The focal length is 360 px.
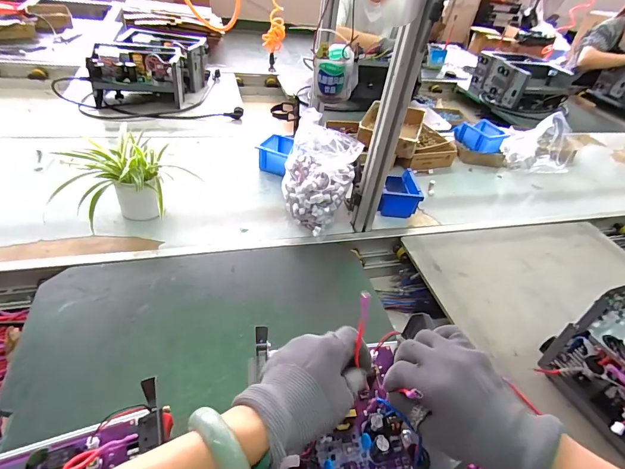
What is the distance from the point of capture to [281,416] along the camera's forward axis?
0.26 meters

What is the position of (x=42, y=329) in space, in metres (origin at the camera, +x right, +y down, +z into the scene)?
(-0.423, 0.149, 0.558)

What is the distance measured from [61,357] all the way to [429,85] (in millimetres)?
1868

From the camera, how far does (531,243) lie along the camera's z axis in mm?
902

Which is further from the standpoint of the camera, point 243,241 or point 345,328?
point 243,241

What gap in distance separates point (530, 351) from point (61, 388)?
74.9 cm

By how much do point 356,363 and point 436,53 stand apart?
2.11 meters

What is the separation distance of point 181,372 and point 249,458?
0.34 metres

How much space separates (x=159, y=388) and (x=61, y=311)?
0.744 feet

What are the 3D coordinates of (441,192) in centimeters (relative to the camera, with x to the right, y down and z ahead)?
(36.7, -11.9, 100.8)

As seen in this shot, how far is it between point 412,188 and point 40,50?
161.2 centimetres

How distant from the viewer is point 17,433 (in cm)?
44.7

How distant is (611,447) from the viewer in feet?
1.71

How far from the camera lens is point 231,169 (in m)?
0.97

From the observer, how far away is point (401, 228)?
863mm

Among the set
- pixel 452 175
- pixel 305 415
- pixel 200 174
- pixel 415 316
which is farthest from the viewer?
pixel 452 175

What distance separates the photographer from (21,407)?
18.44 inches

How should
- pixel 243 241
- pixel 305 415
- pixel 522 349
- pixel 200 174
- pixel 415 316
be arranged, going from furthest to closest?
pixel 200 174 > pixel 243 241 > pixel 522 349 > pixel 415 316 > pixel 305 415

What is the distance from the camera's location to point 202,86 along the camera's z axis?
140.3cm

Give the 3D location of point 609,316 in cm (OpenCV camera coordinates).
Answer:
(42.9, 11.8, 51.5)

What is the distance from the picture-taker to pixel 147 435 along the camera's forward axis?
30.1cm

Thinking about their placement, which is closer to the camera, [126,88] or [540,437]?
[540,437]

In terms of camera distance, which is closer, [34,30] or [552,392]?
[552,392]
